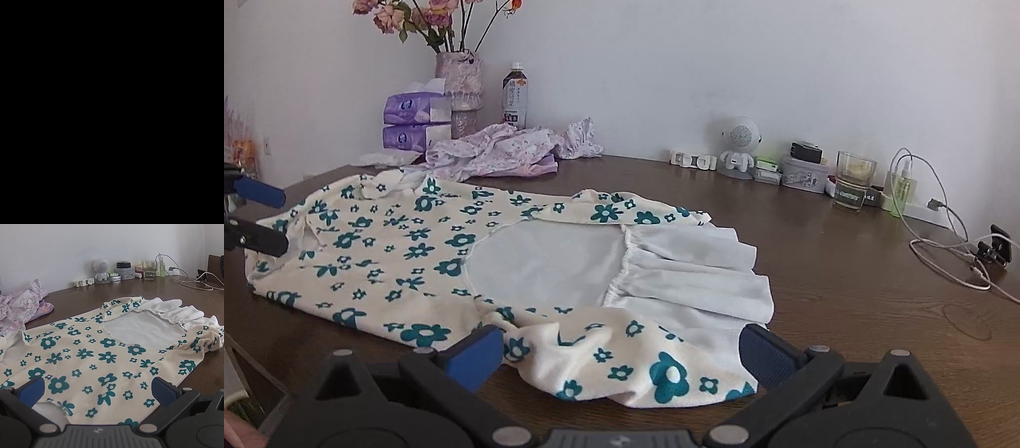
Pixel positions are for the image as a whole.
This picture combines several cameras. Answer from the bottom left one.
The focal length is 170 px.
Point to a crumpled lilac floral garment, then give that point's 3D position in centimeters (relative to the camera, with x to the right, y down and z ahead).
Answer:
(14,308), at (-33.1, -9.7, 50.8)

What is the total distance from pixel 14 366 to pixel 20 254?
1.980ft

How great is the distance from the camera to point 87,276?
2.829 feet

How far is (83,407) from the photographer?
0.192 meters

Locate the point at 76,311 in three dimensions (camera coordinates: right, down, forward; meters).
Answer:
(-0.107, -0.075, 0.505)

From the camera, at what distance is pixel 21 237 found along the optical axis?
0.590 metres

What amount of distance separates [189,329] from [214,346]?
0.091 metres

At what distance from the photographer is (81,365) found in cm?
26.9

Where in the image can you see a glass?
(149, 270)

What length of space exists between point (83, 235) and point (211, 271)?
115.1cm

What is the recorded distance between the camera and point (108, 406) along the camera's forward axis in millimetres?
195

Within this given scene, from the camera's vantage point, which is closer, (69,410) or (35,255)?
(69,410)

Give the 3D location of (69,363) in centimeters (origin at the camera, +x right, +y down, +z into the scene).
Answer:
(-7.1, 4.6, 27.6)

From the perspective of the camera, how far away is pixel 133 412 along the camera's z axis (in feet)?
0.617

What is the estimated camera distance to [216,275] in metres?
1.205

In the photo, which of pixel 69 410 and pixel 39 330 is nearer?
pixel 69 410

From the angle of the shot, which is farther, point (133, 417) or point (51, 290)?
point (51, 290)

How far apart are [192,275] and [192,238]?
36.1 cm

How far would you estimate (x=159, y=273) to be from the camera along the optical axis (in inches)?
37.74
